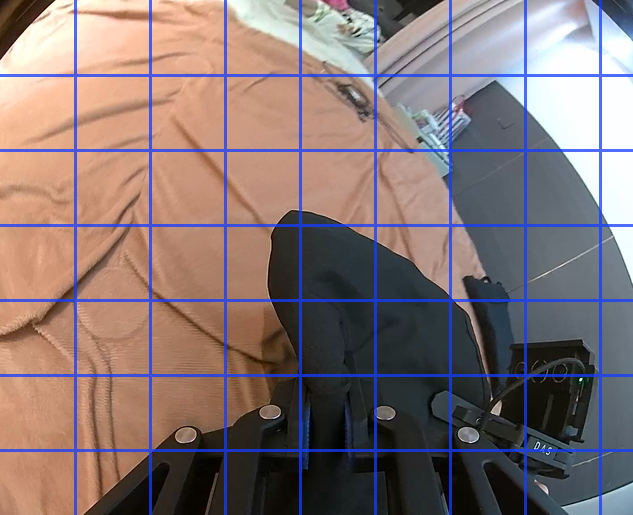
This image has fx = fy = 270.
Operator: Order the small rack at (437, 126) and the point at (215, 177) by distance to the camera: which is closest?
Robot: The point at (215, 177)
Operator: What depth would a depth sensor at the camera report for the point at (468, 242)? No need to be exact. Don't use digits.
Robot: Seven hundred twenty-two millimetres
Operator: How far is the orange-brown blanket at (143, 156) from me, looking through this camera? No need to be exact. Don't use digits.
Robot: One hundred ninety-eight millimetres
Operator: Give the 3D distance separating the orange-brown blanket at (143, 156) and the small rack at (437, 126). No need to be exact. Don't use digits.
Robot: One thousand five hundred thirty millimetres
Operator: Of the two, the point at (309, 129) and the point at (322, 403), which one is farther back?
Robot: The point at (309, 129)
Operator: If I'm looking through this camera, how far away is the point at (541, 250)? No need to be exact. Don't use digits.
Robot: One thousand seventy-nine millimetres
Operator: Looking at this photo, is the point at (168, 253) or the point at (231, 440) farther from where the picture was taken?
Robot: The point at (168, 253)
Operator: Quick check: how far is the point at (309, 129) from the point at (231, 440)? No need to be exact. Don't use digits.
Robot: Four hundred twenty-two millimetres
